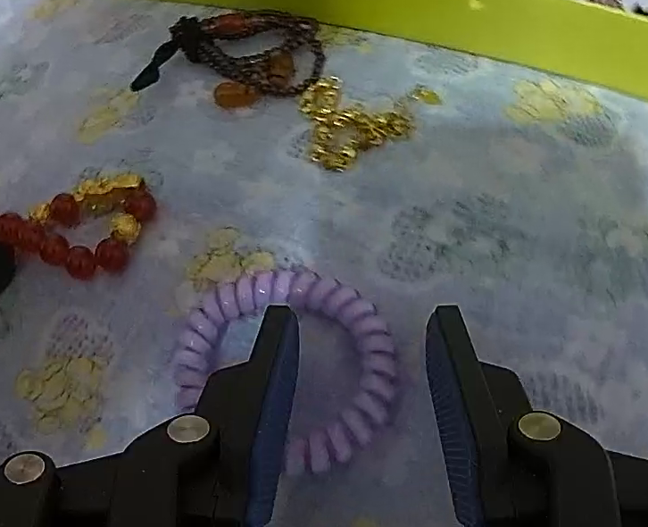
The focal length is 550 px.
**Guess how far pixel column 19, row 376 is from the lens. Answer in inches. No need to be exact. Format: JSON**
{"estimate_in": 5}

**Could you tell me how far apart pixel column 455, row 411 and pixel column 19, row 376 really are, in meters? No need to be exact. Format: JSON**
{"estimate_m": 0.12}

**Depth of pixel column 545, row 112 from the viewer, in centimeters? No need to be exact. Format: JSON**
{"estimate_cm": 16}

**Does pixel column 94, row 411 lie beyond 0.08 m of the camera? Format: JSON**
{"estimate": true}

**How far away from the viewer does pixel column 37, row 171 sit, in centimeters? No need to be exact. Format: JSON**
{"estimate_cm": 18}

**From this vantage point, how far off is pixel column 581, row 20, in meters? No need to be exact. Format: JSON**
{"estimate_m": 0.14}

